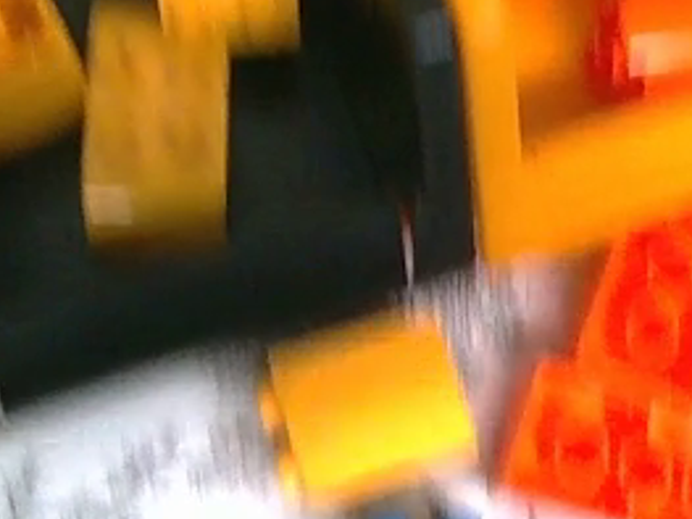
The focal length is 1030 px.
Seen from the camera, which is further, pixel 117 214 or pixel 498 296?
pixel 498 296

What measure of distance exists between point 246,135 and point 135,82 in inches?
1.28

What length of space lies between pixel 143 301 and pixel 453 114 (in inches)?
2.83

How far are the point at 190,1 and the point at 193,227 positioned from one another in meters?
0.05

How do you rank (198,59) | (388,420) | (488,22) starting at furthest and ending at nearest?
(198,59)
(388,420)
(488,22)

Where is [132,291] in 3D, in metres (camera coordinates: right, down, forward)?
(-0.042, 0.006, 0.210)

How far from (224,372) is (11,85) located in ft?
0.27

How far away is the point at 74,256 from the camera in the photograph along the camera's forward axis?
0.26 meters

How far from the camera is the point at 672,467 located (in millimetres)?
234

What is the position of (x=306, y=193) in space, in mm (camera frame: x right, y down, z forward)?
(-9, -17, 262)

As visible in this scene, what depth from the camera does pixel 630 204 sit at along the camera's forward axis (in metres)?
0.23

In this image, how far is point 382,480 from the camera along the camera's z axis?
227 mm

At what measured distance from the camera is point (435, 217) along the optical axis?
0.711ft

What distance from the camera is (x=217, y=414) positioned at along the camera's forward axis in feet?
0.83

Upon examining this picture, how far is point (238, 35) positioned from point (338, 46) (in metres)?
0.03

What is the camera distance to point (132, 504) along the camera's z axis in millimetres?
247

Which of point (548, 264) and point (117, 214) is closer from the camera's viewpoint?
point (117, 214)

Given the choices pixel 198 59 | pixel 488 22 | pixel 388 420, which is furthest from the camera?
pixel 198 59

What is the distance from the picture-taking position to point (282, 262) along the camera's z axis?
0.21 meters

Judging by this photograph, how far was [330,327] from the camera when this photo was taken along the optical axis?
230 millimetres

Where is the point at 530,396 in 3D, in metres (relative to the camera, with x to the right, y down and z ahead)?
(0.043, 0.032, 0.236)

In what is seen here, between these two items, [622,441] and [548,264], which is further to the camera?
[548,264]

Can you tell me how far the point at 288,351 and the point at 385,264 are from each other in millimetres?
30
